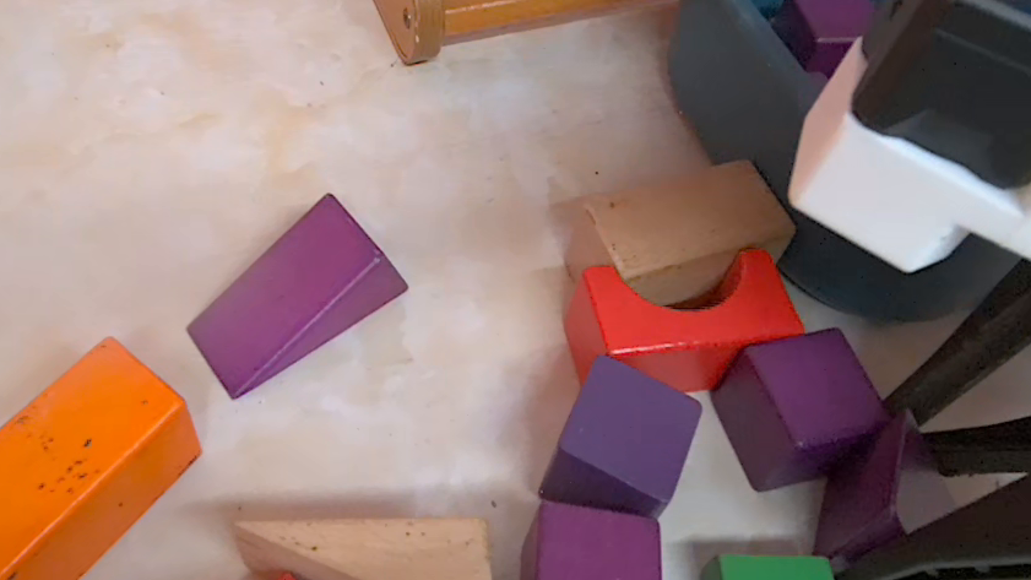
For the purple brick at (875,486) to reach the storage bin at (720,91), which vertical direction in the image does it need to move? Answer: Up.
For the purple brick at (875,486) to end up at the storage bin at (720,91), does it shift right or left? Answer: Left.
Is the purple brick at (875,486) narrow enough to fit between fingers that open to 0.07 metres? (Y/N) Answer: Y.
